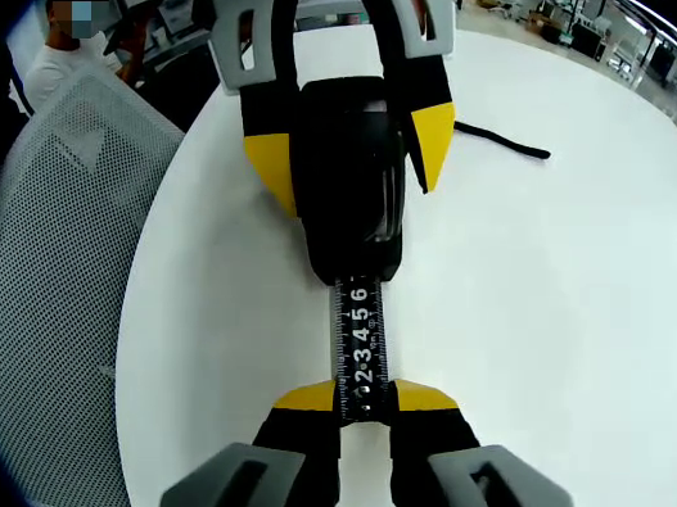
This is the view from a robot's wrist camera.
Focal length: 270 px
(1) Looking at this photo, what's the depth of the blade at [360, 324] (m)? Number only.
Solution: 0.123
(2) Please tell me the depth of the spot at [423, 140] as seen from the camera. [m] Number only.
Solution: 0.108
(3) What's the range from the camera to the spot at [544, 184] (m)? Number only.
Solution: 0.163
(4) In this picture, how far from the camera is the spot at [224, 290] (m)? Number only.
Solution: 0.156
